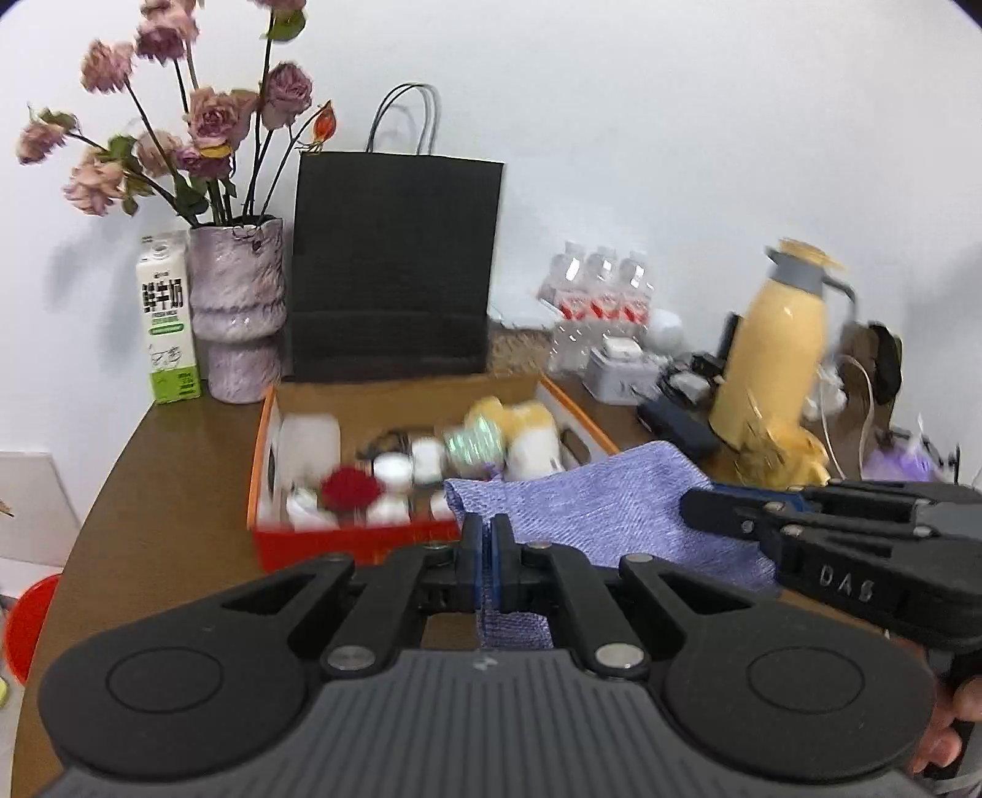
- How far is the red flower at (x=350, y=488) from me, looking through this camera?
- The distance between the lens and the red flower at (x=350, y=488) is 40.1 centimetres.
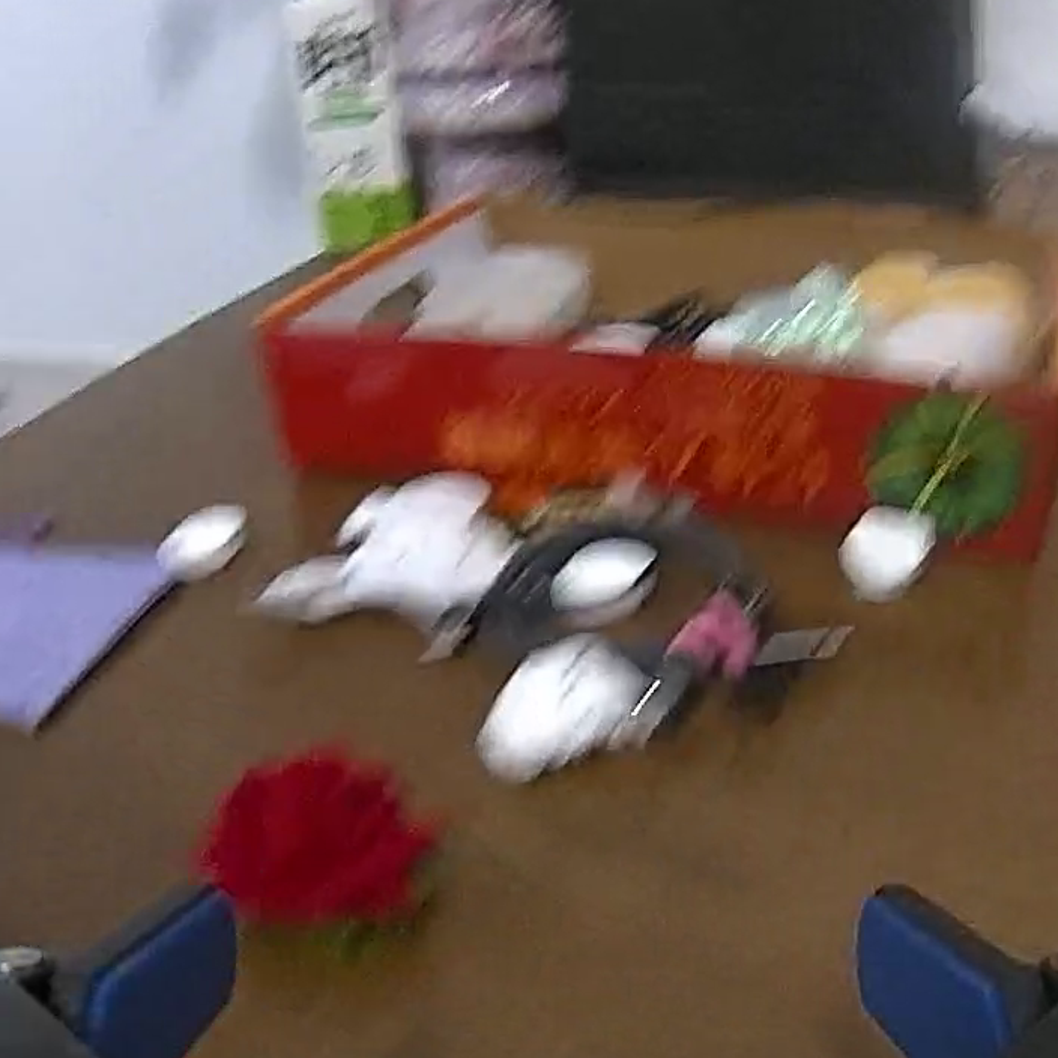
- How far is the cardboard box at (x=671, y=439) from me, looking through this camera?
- The distance between the lens and the cardboard box at (x=671, y=439) is 40.8 centimetres.
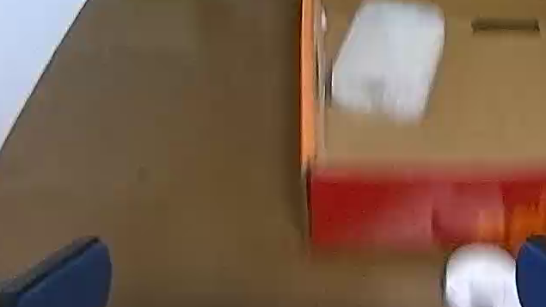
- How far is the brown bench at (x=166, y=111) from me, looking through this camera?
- The distance between the lens and the brown bench at (x=166, y=111) is 44.3 centimetres.
